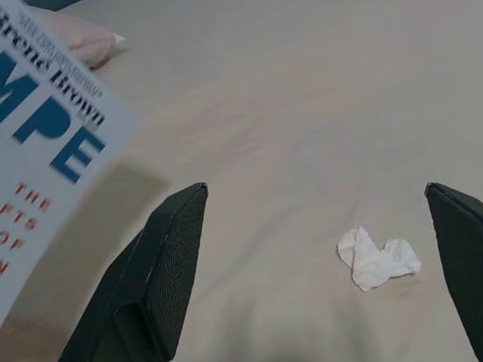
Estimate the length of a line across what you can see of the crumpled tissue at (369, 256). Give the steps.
Physical span ≈ 5.8 cm
Edge pixels: (346, 265), (408, 242)
Apparent span = √((408 - 346)² + (265 - 242)²) = 66 px
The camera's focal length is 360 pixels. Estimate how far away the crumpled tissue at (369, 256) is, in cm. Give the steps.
Distance = focal length · physical span / apparent span = 360 · 5.8 / 66 = 31.6 cm
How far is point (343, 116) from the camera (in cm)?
48.8
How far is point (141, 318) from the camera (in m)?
0.067
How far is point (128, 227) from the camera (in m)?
0.382
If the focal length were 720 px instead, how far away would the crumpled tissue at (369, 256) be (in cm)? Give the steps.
Distance = focal length · physical span / apparent span = 720 · 5.8 / 66 = 63.3 cm
